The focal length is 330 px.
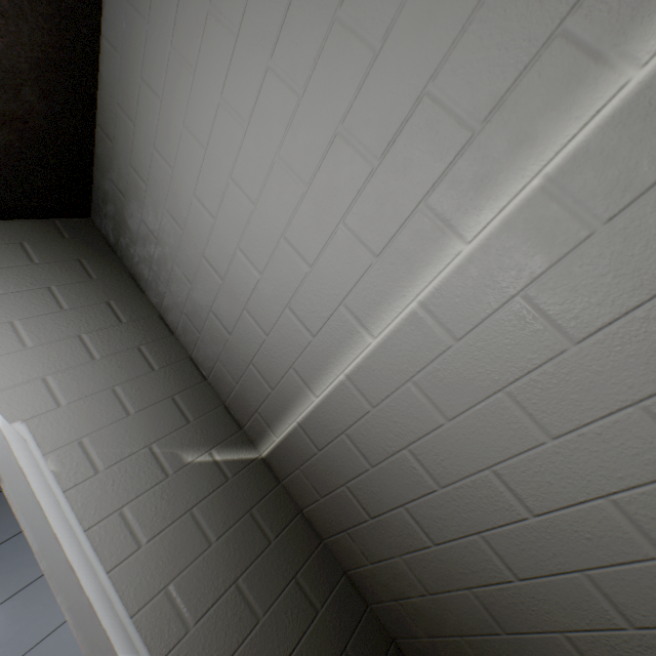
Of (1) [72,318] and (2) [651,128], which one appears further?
(1) [72,318]

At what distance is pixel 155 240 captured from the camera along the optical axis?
1713 millimetres

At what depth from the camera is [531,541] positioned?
3.11ft

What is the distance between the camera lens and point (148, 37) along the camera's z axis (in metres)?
1.30

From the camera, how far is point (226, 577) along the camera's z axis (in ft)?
4.29

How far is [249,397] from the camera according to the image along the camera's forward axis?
161 centimetres

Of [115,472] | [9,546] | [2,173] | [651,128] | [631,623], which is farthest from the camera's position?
[9,546]

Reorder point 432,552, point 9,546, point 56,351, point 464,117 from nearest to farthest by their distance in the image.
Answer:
point 464,117 → point 432,552 → point 56,351 → point 9,546

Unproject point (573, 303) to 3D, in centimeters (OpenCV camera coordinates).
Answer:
(54, -5, 73)

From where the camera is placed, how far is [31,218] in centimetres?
187

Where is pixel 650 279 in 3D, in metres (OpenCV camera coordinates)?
(0.63, -0.10, 0.64)

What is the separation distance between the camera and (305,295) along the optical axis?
119 cm

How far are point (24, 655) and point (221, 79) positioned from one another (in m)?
4.74

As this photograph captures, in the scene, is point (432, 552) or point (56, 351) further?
point (56, 351)

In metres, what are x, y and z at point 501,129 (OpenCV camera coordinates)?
(0.38, -0.43, 0.71)

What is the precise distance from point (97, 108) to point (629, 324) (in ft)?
7.69

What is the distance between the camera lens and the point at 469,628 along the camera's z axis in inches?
46.6

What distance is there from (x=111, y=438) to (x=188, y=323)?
0.63 m

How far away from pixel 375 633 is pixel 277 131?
6.75ft

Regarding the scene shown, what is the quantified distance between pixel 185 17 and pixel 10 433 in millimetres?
1515

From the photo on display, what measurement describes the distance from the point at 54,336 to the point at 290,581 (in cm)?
155

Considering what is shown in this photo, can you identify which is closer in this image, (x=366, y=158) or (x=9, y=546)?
(x=366, y=158)

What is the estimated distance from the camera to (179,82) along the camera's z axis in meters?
1.27
